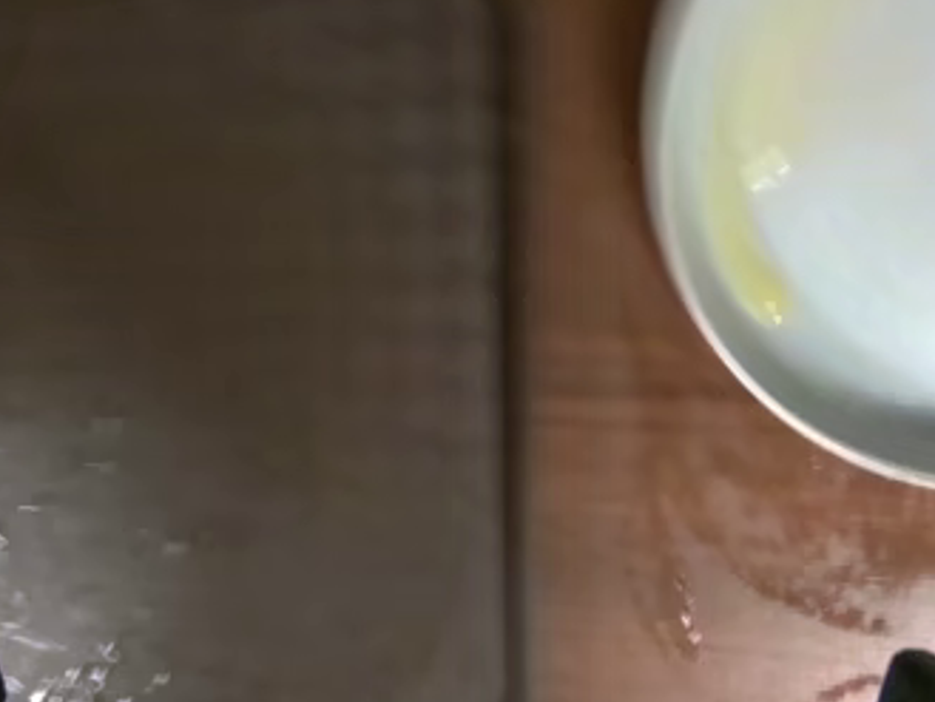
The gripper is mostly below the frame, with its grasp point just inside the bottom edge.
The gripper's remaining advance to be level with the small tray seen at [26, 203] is 22.5 cm.
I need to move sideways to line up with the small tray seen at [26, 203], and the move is 13.6 cm left.
